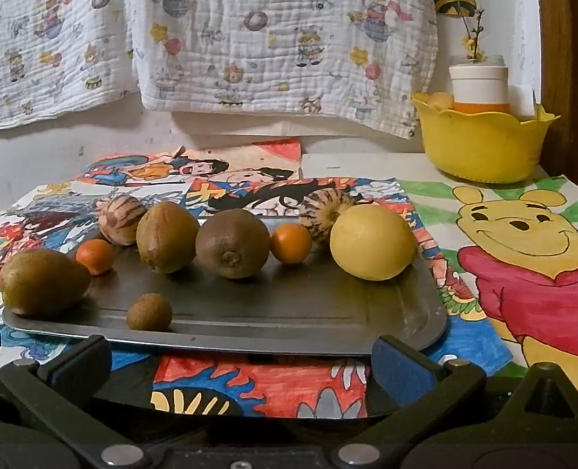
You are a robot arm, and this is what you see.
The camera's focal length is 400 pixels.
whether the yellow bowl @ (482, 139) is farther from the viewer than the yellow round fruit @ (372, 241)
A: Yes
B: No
A: Yes
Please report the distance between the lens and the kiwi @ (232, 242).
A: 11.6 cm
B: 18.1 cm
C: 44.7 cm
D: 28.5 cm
D: 28.5 cm
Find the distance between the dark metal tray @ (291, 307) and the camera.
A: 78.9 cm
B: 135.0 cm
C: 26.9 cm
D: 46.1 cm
C: 26.9 cm
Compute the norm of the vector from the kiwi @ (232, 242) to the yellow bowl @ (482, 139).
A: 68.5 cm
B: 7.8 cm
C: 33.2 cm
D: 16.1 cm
C: 33.2 cm
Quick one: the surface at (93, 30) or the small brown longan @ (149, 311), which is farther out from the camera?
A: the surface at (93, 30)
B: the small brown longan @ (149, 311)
A: the surface at (93, 30)
